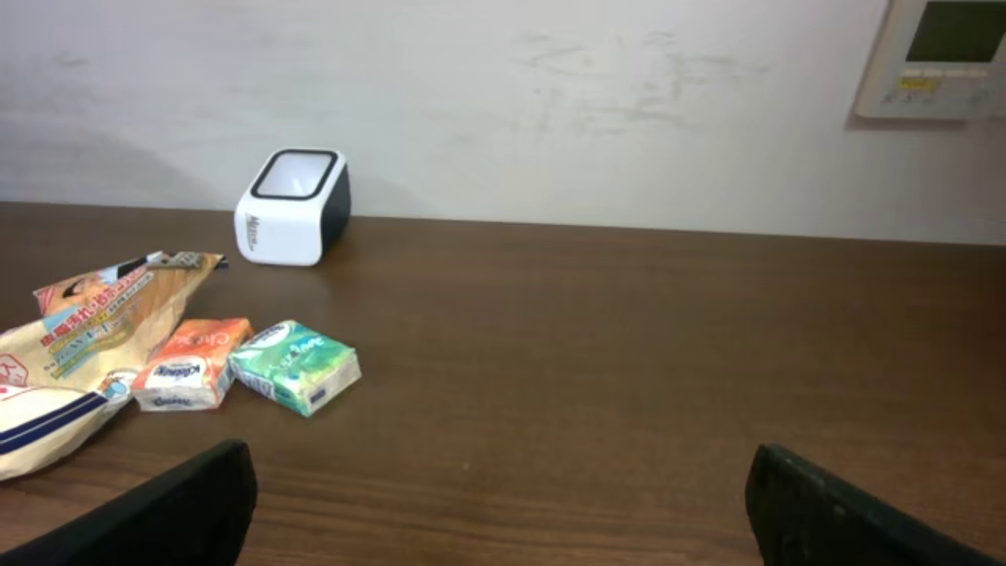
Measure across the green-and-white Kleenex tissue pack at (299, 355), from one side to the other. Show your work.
True size ≈ 5.7 cm
Edge pixels: (277, 400), (313, 330)
Size in the image = √((313 - 277)² + (400 - 330)²) = 79 px
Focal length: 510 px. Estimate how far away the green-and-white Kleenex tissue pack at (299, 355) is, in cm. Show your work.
Distance from the camera = focal length · true size / size in the image = 510 · 5.7 / 79 = 36.8 cm
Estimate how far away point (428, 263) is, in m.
0.537
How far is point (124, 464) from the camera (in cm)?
30.3
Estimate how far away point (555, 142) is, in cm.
59.0
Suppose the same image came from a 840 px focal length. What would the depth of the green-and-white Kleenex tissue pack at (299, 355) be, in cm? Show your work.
Distance from the camera = focal length · true size / size in the image = 840 · 5.7 / 79 = 60.6 cm
